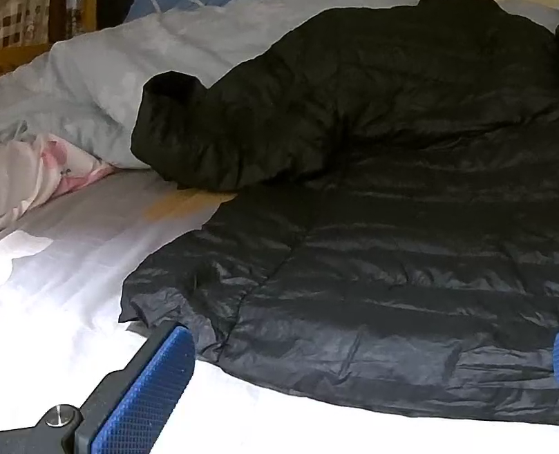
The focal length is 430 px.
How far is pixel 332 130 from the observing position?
48.3 cm

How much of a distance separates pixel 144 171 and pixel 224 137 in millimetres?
198

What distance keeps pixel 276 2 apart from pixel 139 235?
491 mm

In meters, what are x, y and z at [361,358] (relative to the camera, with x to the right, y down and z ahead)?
(0.038, 0.064, 0.197)

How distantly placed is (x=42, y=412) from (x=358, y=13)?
574mm

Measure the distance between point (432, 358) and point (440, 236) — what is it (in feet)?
0.461

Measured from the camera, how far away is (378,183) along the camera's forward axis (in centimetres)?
43.9

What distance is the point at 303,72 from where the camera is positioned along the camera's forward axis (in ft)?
1.660

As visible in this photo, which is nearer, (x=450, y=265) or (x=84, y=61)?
(x=450, y=265)

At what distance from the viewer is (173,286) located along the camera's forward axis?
0.247 meters

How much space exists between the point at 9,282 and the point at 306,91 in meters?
0.393

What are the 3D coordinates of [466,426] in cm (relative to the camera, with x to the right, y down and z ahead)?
(8.0, 9.2, 16.3)

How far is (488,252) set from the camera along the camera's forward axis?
27.9cm

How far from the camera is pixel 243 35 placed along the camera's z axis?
0.624 meters

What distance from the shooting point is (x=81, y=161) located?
59.6 cm

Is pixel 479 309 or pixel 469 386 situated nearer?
pixel 469 386

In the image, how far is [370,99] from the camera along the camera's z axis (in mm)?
491

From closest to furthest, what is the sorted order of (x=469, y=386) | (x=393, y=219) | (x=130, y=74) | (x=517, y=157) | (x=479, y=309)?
(x=469, y=386) < (x=479, y=309) < (x=393, y=219) < (x=517, y=157) < (x=130, y=74)

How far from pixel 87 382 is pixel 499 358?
21.7cm

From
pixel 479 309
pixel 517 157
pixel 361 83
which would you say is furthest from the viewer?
pixel 361 83

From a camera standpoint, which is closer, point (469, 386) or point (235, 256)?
point (469, 386)

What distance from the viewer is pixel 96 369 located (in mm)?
218

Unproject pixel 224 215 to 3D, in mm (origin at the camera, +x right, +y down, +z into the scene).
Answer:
(-50, -10, 384)
